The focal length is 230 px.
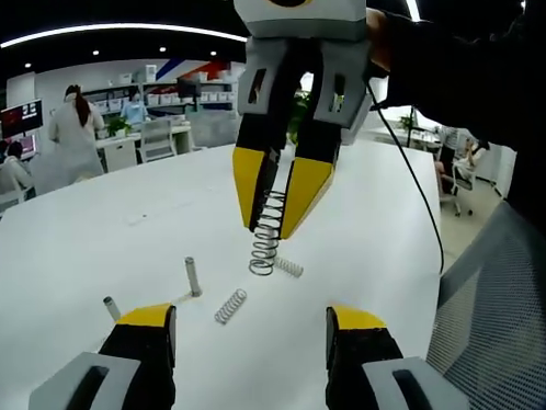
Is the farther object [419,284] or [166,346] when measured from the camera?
[419,284]

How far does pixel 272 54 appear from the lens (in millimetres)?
129

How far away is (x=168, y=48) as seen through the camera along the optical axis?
442.5cm

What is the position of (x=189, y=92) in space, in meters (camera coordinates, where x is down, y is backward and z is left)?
(-2.024, -3.623, 1.479)

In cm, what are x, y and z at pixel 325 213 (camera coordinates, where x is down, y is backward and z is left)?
(1.9, -52.0, -11.9)

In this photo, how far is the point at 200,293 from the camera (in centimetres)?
28.4

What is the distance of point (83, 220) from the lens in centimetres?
44.8

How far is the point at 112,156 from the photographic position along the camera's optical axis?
2252 millimetres

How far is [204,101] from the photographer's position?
5.442 meters

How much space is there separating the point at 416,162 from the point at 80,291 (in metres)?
1.438

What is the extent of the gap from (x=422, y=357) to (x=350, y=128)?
0.256 m

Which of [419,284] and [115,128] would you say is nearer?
[419,284]

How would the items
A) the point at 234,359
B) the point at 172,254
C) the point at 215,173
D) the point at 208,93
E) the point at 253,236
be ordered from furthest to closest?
1. the point at 208,93
2. the point at 215,173
3. the point at 253,236
4. the point at 172,254
5. the point at 234,359

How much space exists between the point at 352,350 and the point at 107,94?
18.969 feet

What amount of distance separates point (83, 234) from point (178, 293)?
0.321 meters

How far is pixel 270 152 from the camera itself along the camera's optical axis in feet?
0.437

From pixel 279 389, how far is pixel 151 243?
33.6 centimetres

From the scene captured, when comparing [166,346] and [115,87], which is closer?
[166,346]

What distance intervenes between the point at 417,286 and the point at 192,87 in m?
4.319

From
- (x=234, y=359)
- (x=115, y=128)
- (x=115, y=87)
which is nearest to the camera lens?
(x=234, y=359)

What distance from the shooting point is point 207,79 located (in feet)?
18.181

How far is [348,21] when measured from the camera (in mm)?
95

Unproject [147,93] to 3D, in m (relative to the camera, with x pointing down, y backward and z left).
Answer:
(-2.631, -4.423, 2.912)
